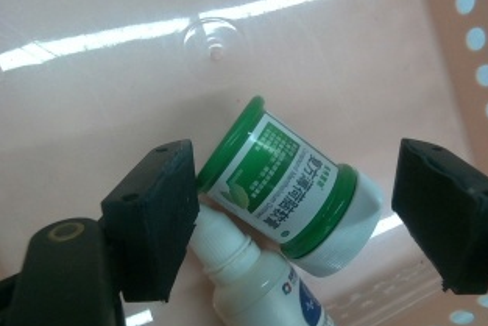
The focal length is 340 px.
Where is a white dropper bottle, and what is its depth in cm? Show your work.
Location: (276, 298)
Edges: (225, 324), (296, 272)
Apparent span = √((296 - 225)² + (324 - 272)²) = 88 px
True span ≈ 3.0 cm
Distance from the camera = focal length · true span / apparent span = 340 · 3.0 / 88 = 11.6 cm
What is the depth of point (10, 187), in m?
0.116
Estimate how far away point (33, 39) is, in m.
0.116
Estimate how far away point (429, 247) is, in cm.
9.1
